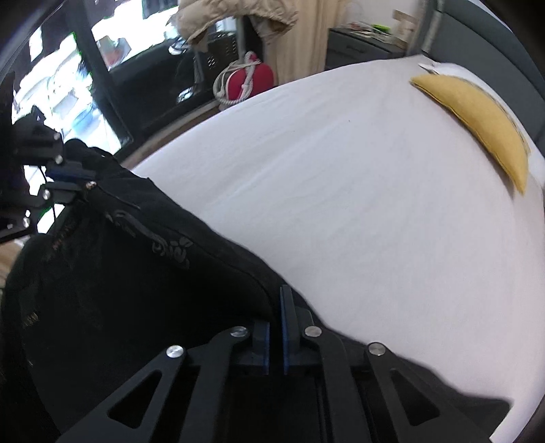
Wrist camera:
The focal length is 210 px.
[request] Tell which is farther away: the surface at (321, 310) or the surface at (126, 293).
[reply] The surface at (321, 310)
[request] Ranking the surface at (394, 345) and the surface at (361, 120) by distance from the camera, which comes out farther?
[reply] The surface at (361, 120)
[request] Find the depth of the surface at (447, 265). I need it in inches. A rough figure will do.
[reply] 7 in
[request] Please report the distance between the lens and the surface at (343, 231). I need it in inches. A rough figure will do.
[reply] 8 in
